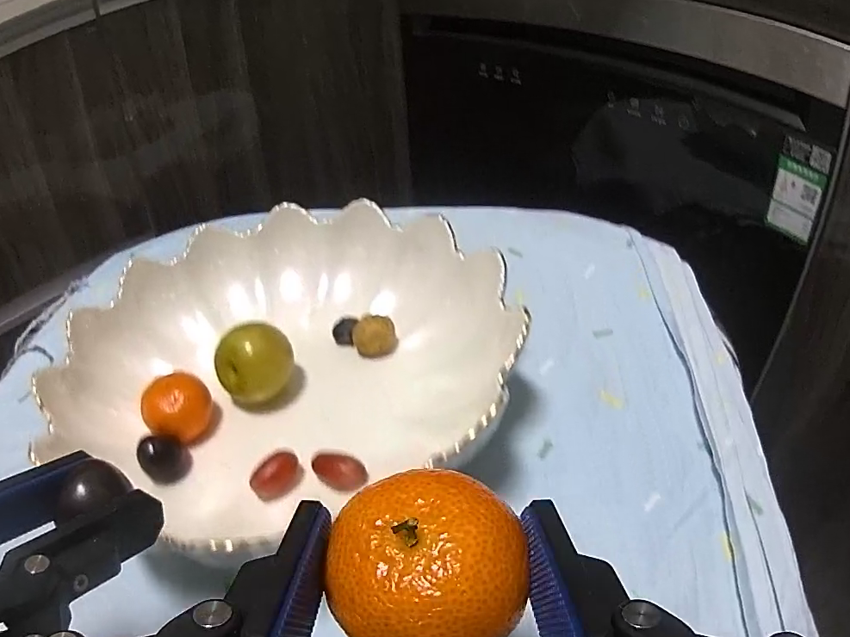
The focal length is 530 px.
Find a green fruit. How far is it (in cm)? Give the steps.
Pixel: (251, 354)
Opposite edges: (236, 326), (272, 398)
Size in pixels = √((272 − 236)² + (398 − 326)²) = 80 px
Physical size ≈ 4.7 cm
Distance from the camera = focal length × physical size / size in pixels = 530 × 4.7 / 80 = 31.1 cm
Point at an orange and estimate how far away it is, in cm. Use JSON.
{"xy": [428, 552], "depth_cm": 9.4}
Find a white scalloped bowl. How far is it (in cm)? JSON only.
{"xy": [414, 408], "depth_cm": 30.0}
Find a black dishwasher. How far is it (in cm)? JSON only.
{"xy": [720, 163], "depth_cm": 38.1}
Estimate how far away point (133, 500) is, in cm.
13.1
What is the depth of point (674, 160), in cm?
41.9
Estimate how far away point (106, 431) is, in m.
0.274
